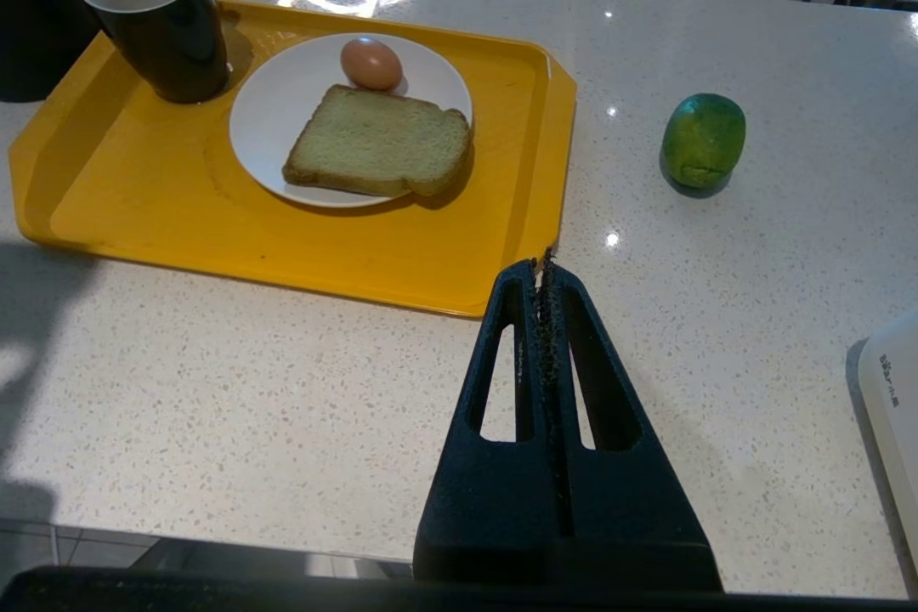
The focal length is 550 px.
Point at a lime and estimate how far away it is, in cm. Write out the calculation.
Pixel: (705, 128)
Opposite edges: (692, 186), (715, 95)
Apparent size = √((715 - 692)² + (186 - 95)²) = 94 px
True size ≈ 7.2 cm
Depth = focal length × true size / apparent size = 550 × 7.2 / 94 = 42.1 cm
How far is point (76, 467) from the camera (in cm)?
34.1
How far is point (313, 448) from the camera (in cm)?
35.2
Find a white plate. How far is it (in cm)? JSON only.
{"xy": [279, 99], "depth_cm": 47.4}
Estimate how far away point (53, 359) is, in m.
0.372
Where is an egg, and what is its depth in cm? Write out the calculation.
Pixel: (369, 60)
Opposite edges: (341, 54), (402, 74)
Apparent size = √((402 - 341)² + (74 - 54)²) = 64 px
True size ≈ 5.5 cm
Depth = focal length × true size / apparent size = 550 × 5.5 / 64 = 47.3 cm
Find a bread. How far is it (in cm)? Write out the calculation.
Pixel: (381, 145)
Opposite edges: (301, 132), (466, 159)
Apparent size = √((466 - 301)² + (159 - 132)²) = 167 px
True size ≈ 13.9 cm
Depth = focal length × true size / apparent size = 550 × 13.9 / 167 = 45.8 cm
